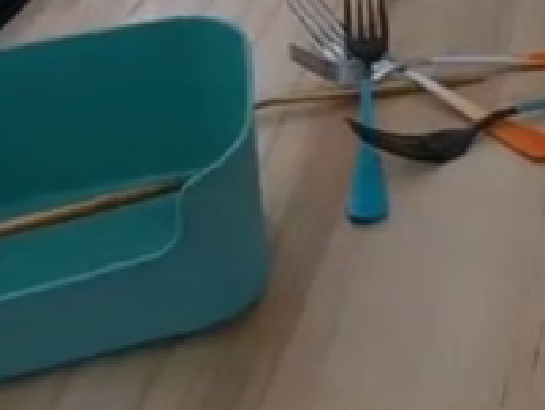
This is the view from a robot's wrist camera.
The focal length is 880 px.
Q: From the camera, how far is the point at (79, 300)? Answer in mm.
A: About 344 mm.
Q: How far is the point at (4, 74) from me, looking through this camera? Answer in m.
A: About 0.438 m.
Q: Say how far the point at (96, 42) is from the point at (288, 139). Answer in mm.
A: About 107 mm.
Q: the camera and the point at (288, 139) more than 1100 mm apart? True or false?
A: False.
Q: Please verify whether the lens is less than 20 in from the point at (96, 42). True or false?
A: True.
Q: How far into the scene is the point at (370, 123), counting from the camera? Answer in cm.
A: About 47.5 cm.
